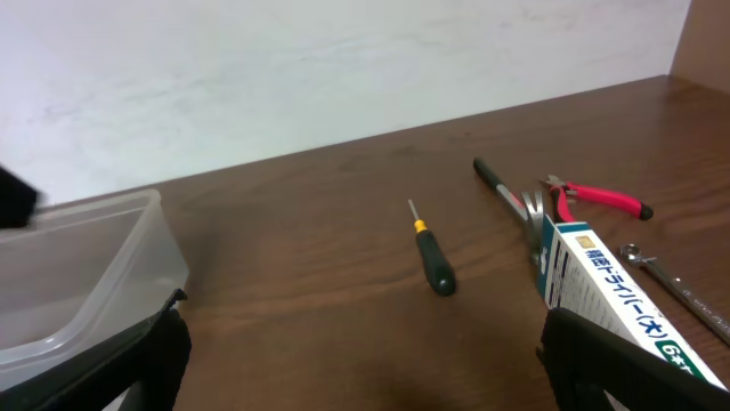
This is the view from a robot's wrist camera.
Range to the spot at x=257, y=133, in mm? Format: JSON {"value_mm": 597}
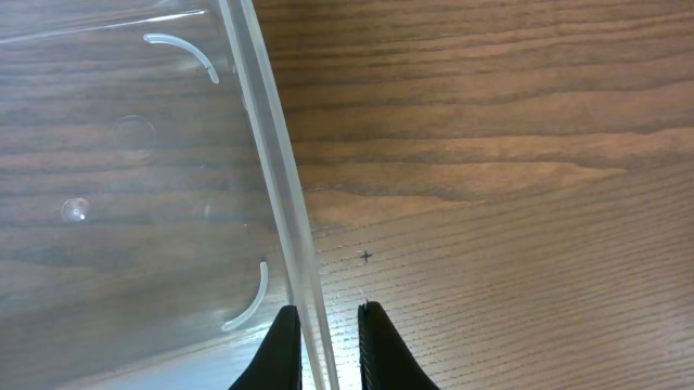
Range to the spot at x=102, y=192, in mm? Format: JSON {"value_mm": 164}
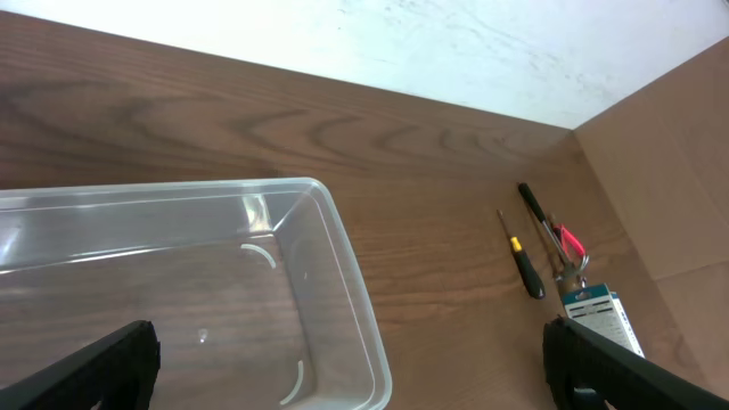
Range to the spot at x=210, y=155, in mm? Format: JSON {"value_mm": 379}
